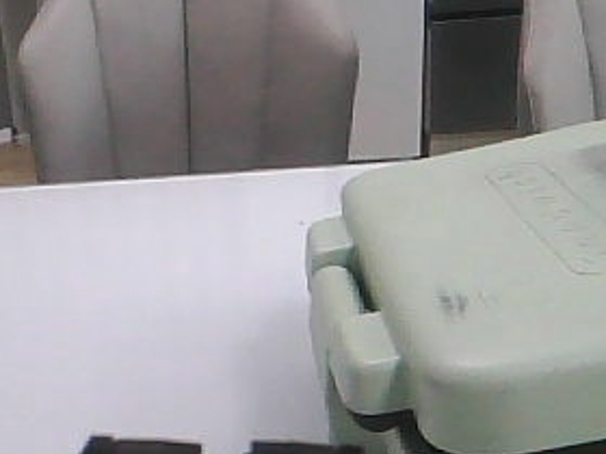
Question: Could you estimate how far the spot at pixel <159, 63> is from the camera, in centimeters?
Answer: about 160.0 centimeters

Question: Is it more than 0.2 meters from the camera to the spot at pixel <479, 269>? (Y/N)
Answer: Y

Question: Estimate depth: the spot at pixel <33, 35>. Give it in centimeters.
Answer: about 150.0 centimeters

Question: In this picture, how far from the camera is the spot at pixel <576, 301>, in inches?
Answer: about 15.2 inches

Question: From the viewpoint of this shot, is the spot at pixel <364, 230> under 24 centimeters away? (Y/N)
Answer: N

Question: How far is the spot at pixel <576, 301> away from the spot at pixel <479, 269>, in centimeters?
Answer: about 4.9 centimeters

